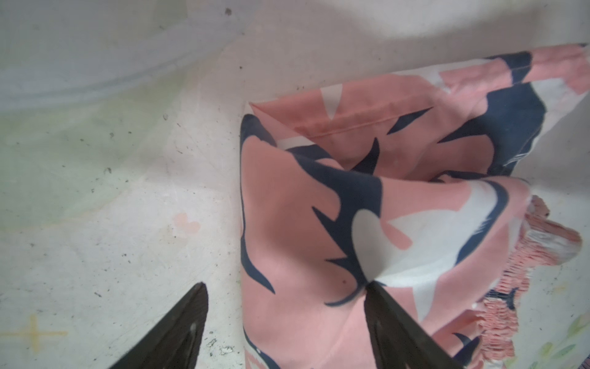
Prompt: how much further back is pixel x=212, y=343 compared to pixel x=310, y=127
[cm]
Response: Approximately 5.8cm.

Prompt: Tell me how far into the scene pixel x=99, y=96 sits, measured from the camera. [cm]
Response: It's about 10.1cm away.

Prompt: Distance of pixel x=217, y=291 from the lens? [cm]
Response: The depth is 15.2cm.

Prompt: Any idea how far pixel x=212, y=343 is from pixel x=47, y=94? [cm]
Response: The distance is about 18.5cm.

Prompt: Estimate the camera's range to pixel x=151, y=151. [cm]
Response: Estimated at 11.3cm.

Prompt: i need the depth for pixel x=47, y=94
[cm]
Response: Pixel x=47, y=94 sits about 9.6cm away.

